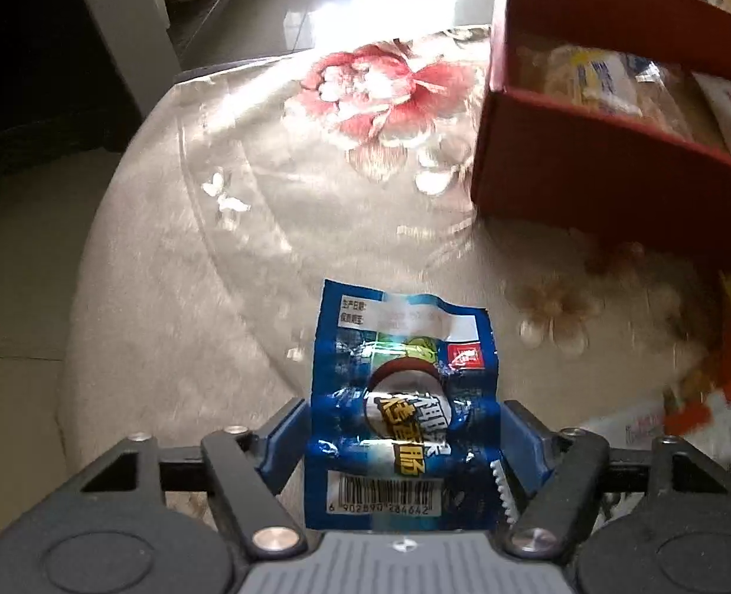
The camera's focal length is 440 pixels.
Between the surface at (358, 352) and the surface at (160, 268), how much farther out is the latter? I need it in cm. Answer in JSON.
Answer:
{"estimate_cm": 4.4}
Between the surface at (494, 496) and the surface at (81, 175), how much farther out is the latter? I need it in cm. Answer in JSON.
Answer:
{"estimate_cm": 38.5}
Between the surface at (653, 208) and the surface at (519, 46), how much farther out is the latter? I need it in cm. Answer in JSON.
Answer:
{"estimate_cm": 8.7}
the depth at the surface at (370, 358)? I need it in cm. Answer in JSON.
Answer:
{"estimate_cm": 14.3}
